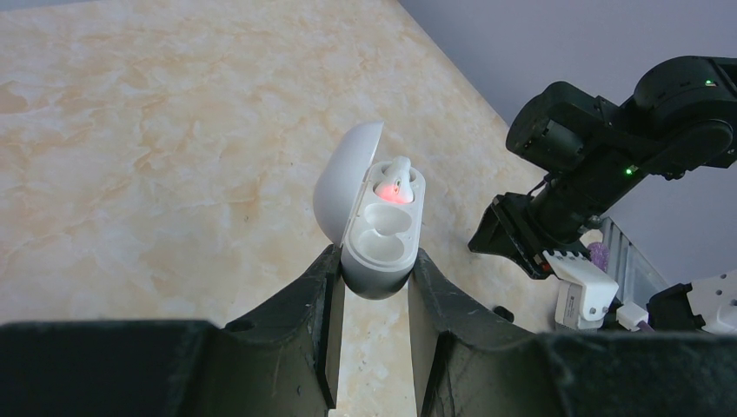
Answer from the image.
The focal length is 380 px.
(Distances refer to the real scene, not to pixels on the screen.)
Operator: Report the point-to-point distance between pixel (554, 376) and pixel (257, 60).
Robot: 48.9 cm
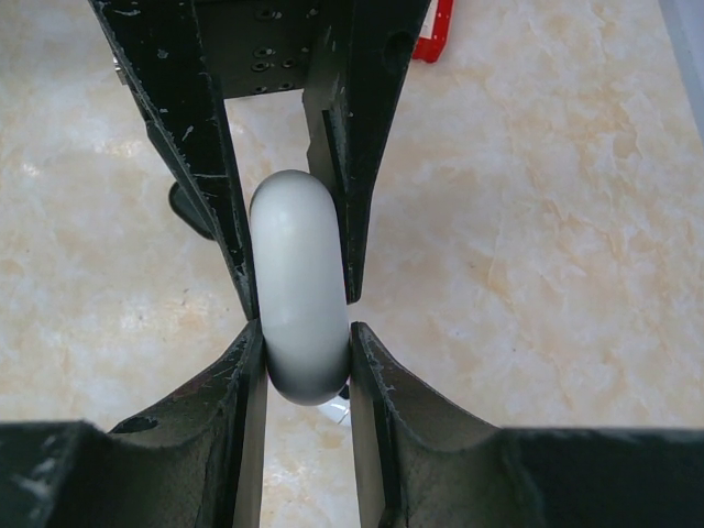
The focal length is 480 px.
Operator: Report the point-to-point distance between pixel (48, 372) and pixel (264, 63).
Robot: 37.3 cm
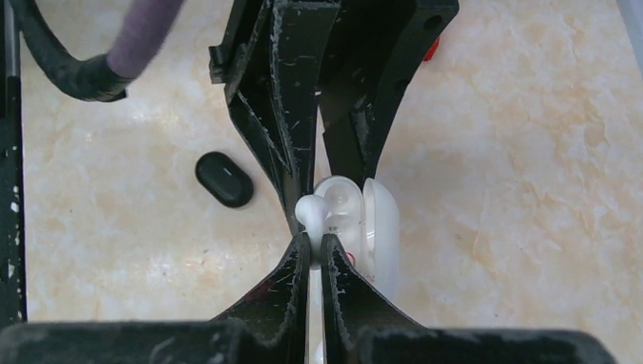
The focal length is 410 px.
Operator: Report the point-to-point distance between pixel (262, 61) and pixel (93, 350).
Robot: 15.7 cm
